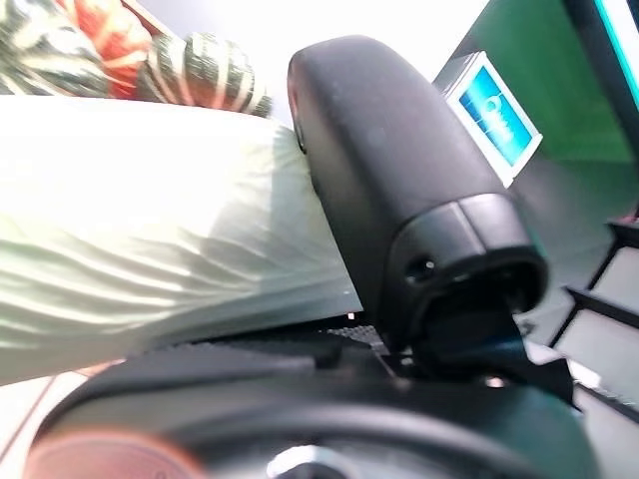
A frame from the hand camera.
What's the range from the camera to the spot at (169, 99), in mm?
about 468 millimeters
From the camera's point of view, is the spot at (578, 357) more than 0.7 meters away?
yes
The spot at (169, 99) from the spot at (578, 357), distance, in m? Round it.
about 2.08 meters
